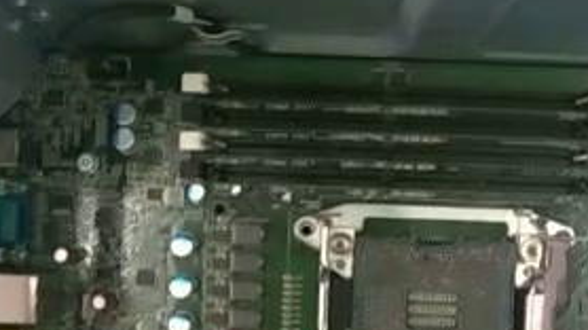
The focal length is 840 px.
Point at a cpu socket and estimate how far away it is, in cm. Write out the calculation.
Position in the image: (438, 299)
Opposite edges: (321, 305), (553, 314)
Size in pixels = sqrt((553 - 321)^2 + (314 - 305)^2) = 232 px
Real size ≈ 8.5 cm
Distance = focal length * real size / size in pixels = 840 * 8.5 / 232 = 30.8 cm
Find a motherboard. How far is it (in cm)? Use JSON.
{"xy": [553, 267], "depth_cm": 30.8}
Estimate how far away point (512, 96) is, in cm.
30.8
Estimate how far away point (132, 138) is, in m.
0.304
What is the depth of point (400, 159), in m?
0.309
